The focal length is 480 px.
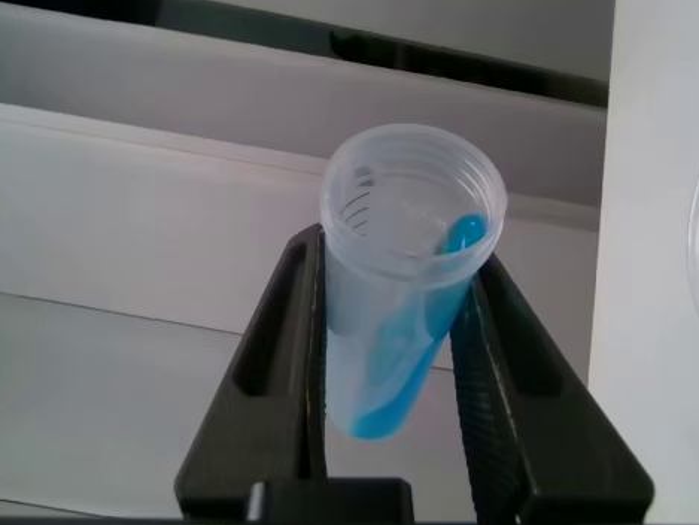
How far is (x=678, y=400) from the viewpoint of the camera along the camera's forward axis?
243 mm

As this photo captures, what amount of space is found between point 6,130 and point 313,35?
84.1 cm

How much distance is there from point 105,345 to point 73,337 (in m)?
0.074

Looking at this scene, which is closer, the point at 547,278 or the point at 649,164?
the point at 649,164

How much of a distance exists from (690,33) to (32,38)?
1149 mm

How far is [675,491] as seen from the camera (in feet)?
0.773

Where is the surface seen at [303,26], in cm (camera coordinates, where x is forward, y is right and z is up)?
(134.9, -13.1, 66.5)

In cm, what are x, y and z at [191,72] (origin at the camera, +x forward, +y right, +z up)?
(98.2, -32.6, 39.2)

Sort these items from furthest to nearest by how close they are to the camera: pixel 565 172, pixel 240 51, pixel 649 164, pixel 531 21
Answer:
1. pixel 531 21
2. pixel 565 172
3. pixel 240 51
4. pixel 649 164

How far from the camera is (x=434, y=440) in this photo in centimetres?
100.8

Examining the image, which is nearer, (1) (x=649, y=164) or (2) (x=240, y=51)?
(1) (x=649, y=164)

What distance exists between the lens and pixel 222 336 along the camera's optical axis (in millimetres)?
1056

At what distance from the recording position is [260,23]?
4.414 ft

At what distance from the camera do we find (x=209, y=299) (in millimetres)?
1000

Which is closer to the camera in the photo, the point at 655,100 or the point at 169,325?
the point at 655,100

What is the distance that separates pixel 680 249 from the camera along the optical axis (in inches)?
10.26

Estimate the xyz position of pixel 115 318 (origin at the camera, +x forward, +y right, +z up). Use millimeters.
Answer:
(1062, -524, -125)

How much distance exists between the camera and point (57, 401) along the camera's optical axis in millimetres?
1019

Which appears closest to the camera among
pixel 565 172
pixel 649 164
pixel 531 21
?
pixel 649 164

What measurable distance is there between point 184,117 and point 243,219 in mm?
322

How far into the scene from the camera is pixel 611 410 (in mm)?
291

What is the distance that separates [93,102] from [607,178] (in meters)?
1.053

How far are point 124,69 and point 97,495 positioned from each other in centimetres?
89.1
